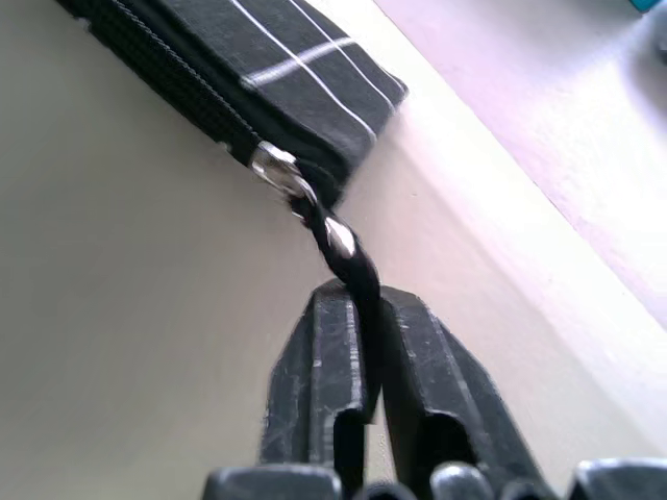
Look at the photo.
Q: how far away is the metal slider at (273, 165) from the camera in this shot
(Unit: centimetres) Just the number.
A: 9.8
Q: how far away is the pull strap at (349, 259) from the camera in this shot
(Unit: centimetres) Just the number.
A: 8.4
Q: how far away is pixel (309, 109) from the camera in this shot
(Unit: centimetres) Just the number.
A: 10.9
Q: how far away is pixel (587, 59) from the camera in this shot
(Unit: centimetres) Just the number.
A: 25.8
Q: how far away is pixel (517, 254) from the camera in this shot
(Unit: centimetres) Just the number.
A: 18.4
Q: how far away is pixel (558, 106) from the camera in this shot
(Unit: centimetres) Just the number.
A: 23.4
